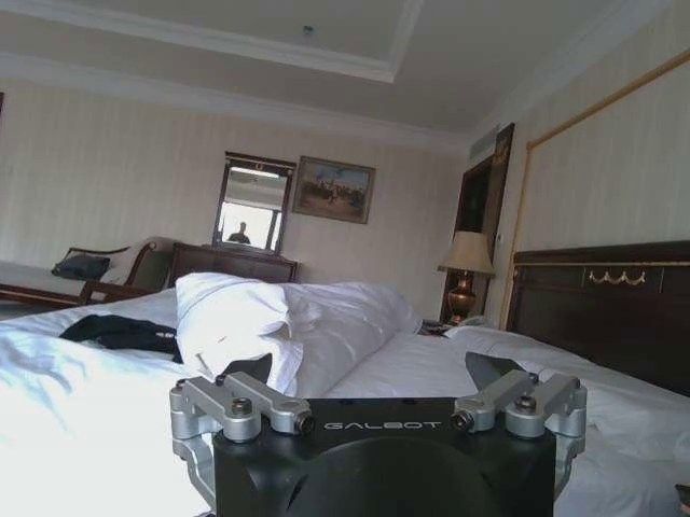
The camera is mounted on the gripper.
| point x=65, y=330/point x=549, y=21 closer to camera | point x=65, y=330 |
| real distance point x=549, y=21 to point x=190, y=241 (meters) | 3.62 |
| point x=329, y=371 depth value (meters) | 1.09 |
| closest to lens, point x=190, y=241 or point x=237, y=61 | point x=237, y=61 |
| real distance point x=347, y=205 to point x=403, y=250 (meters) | 0.76 |
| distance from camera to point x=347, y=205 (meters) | 4.49 |
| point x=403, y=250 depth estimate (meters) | 4.53 |
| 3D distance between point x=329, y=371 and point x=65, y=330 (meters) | 0.72 |
